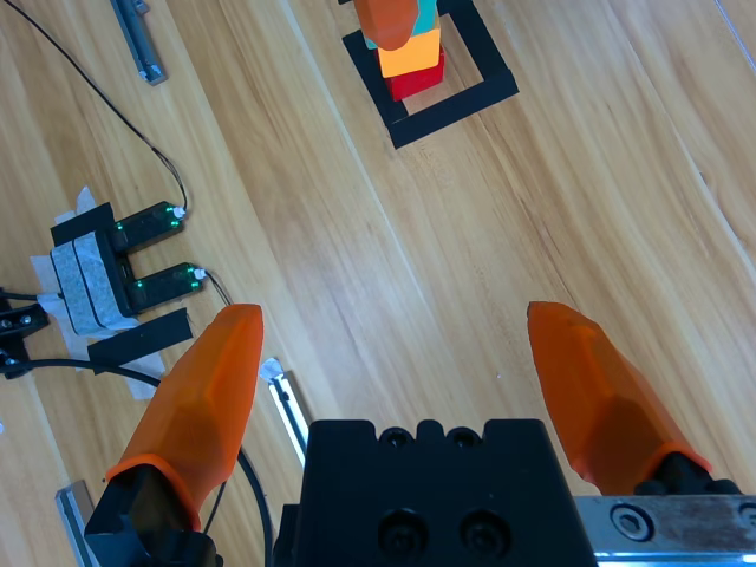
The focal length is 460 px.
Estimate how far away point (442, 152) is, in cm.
34.9
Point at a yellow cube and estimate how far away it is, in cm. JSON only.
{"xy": [412, 53], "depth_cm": 29.4}
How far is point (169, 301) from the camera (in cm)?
36.5
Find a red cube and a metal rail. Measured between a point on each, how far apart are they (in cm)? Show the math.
Red cube: pixel (416, 77), depth: about 33.2 cm
Metal rail: pixel (136, 40), depth: about 36.6 cm
Offset across the image: about 22.5 cm
Depth offset = 36.6 - 33.2 = 3.4 cm
Total distance = sqrt(offset across the image^2 + depth offset^2) = sqrt(22.5^2 + 3.4^2) = 22.8 cm
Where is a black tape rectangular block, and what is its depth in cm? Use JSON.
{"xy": [455, 106], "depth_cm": 35.0}
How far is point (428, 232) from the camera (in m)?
0.35
